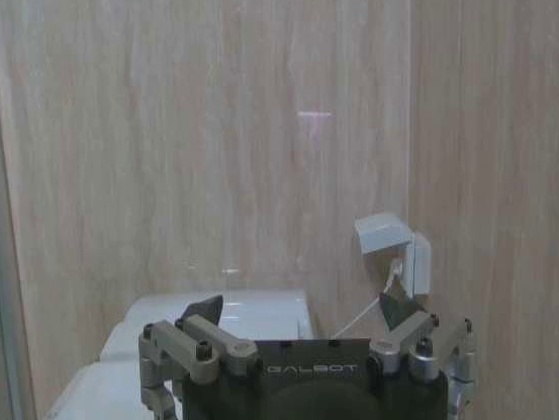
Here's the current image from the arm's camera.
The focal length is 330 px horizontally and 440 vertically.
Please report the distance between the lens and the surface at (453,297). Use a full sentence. In this image, the depth of the surface at (453,297) is roughly 60.3 cm.
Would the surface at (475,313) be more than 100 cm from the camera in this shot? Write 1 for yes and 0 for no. 0
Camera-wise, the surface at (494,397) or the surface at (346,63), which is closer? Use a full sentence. Between the surface at (494,397) and the surface at (346,63), the one that comes first in depth is the surface at (494,397).
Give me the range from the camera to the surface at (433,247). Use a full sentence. The distance from the camera to the surface at (433,247) is 68.7 cm.
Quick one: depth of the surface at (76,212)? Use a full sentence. From the viewpoint of this photo, the surface at (76,212) is 88.0 cm away.
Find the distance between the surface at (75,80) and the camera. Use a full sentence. The surface at (75,80) lies at roughly 84.6 cm from the camera.
